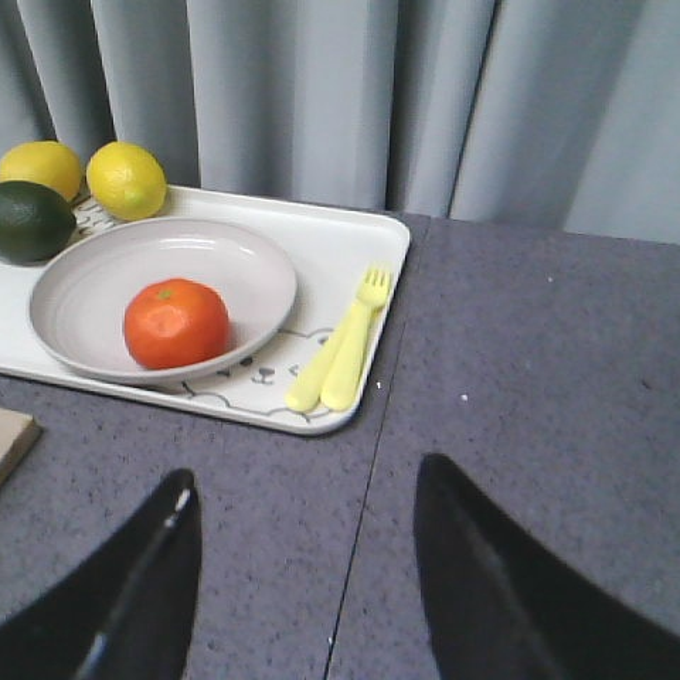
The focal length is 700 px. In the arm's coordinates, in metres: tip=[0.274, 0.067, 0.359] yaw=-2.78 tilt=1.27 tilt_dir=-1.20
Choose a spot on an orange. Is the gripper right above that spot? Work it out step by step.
Orange: at (174, 319)
Spot straight below the gripper: below the picture
Error right in the picture: about -0.097 m
Error up in the picture: about 0.285 m
Picture right, in the arm's axes = (cos(yaw), sin(yaw)) = (cos(-2.78), sin(-2.78)) = (-0.935, -0.354)
Picture up, in the arm's axes = (-sin(yaw), cos(yaw)) = (0.354, -0.935)
Move = error right * picture right + error up * picture up = -0.097 * (-0.935, -0.354) + 0.285 * (0.354, -0.935) = (0.192, -0.232) m
Target = tip + move = (0.274, 0.067) + (0.192, -0.232) = (0.466, -0.165) m
Length of the move = sqrt(0.192^2 + (-0.232)^2) = 0.301 m
Lined up (within 0.02 m)? 0.301 >= 0.02, so no
